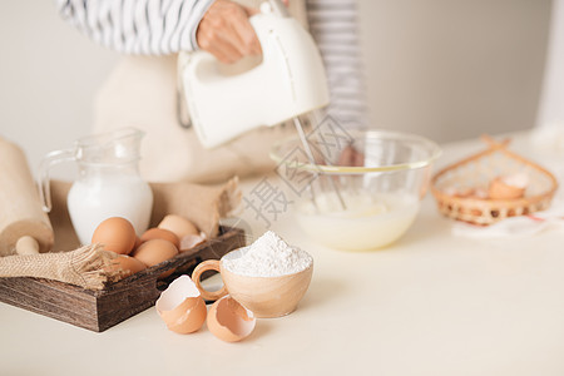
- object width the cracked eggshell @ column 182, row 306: 5.0 centimetres.
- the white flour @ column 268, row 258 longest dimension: 9.3 centimetres.
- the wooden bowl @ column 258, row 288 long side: 11.8 centimetres.
